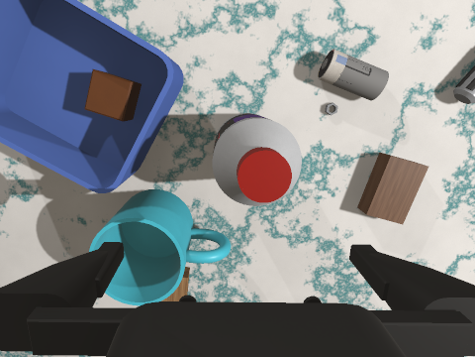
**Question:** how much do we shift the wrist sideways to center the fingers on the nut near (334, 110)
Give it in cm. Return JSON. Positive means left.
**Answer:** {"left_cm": -9.9}

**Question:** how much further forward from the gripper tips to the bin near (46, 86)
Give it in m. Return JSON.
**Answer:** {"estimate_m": 0.173}

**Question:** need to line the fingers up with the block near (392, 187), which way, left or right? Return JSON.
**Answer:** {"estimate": "right"}

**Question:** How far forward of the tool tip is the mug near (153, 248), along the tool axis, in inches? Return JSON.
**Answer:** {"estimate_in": 6.5}

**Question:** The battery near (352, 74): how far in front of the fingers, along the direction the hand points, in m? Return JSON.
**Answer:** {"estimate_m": 0.146}

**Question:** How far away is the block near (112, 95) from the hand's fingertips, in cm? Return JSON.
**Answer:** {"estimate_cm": 17.8}

